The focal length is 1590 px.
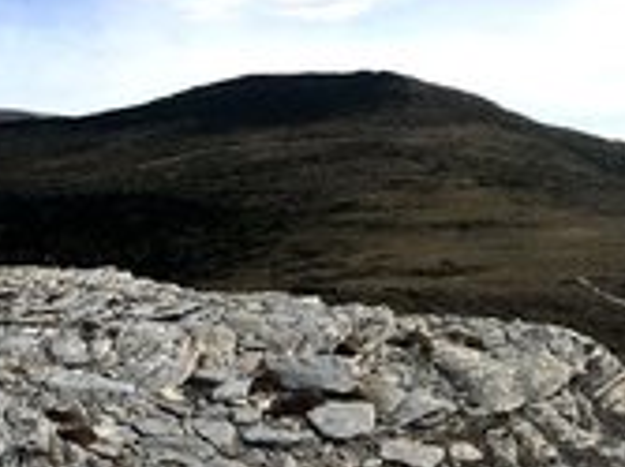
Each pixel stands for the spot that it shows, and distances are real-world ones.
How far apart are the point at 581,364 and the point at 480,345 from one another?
1.95m

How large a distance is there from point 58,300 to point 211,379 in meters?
7.59

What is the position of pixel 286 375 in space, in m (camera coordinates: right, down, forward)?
(-0.56, 2.66, 30.79)

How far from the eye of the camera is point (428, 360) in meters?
33.3

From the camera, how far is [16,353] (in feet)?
99.4

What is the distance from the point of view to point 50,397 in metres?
27.7

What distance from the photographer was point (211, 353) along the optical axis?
3181 centimetres

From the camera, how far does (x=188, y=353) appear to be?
104 feet

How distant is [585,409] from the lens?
3278cm

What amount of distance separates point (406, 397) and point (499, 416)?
1.64m

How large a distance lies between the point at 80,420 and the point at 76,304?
9.77m

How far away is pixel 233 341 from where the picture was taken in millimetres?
32723

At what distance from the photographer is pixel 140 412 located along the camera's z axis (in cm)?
2787

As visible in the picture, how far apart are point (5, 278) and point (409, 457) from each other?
16.0m

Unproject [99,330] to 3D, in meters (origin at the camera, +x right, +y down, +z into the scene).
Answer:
(-4.31, 2.01, 32.74)

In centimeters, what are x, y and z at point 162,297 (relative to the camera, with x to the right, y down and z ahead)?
(-352, 152, 3813)

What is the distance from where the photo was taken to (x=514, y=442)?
30086mm

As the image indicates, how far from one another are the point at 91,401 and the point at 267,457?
329 cm
